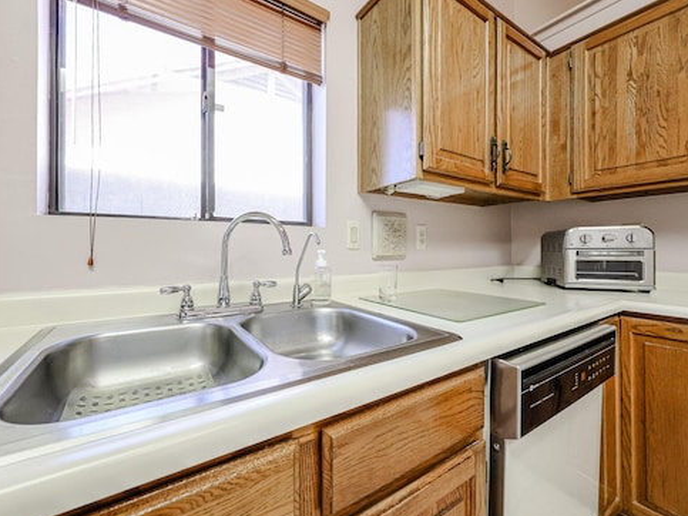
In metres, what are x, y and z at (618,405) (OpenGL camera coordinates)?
(0.90, -0.49, -1.21)

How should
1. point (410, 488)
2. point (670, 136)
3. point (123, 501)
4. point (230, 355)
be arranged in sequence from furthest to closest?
1. point (670, 136)
2. point (230, 355)
3. point (410, 488)
4. point (123, 501)

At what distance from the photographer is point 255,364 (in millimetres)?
639

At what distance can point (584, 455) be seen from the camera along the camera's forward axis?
1043mm

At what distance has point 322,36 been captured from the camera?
1.20 m

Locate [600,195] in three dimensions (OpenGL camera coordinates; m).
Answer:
(1.15, 0.29, -1.62)

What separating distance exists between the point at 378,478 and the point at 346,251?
83cm

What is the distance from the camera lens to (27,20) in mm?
668

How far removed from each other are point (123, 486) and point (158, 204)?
2.88 ft

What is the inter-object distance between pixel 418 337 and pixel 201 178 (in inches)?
34.1

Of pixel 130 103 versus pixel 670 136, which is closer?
pixel 130 103

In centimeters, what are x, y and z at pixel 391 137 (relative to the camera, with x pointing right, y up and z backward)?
(15, 44, -115)

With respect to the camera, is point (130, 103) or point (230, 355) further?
point (130, 103)

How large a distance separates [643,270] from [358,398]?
148 centimetres

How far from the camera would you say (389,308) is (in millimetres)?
1030

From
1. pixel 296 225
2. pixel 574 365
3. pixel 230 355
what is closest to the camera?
pixel 230 355

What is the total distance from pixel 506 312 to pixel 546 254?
0.94 meters

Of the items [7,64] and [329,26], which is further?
[329,26]

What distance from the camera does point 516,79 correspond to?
1.41 meters

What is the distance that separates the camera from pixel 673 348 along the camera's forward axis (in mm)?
1150

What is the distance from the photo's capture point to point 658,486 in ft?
3.97

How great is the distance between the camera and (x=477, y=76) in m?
1.22

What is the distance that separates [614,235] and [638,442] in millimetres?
769
